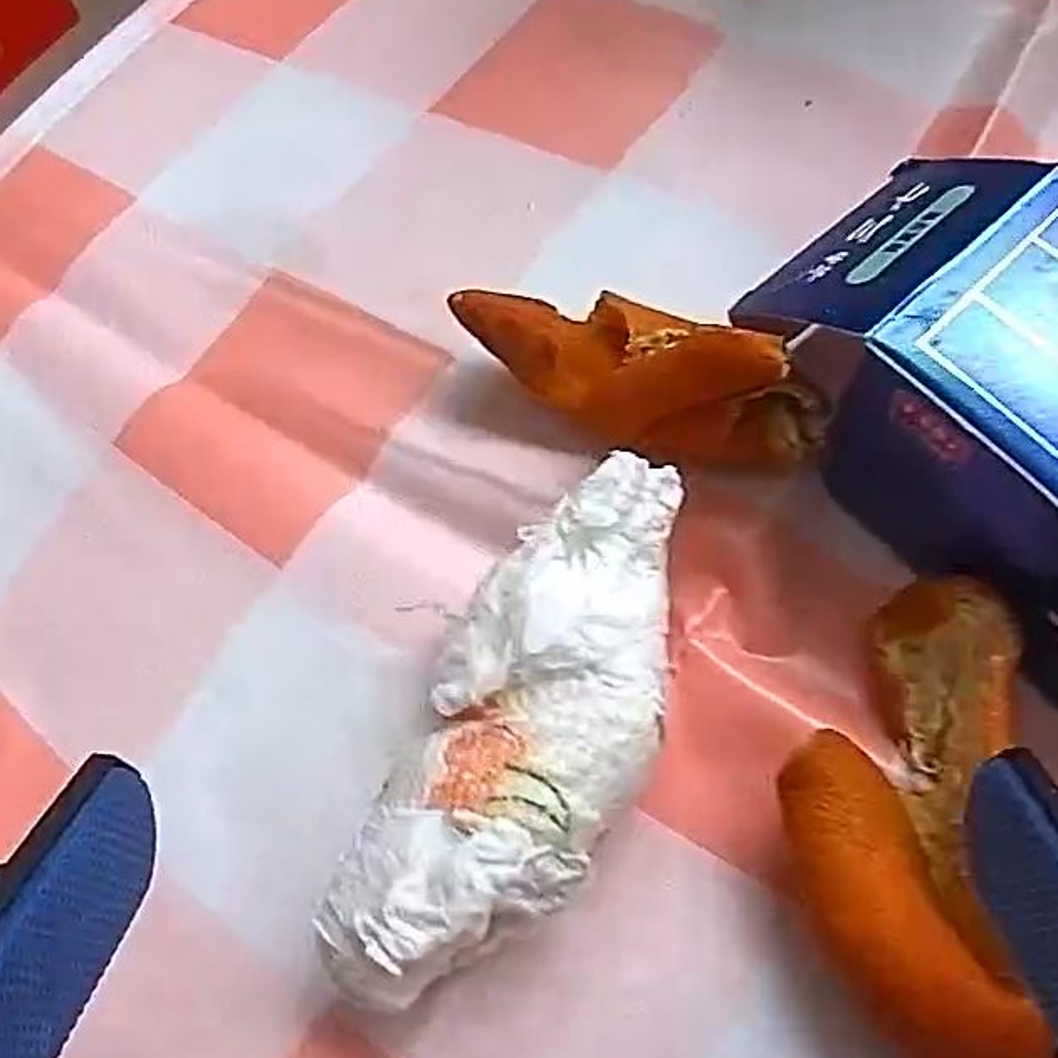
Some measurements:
### Would a 64 mm slot accommodate the tissue wad located at (524, 756) widthwise? Answer yes or no.
Yes

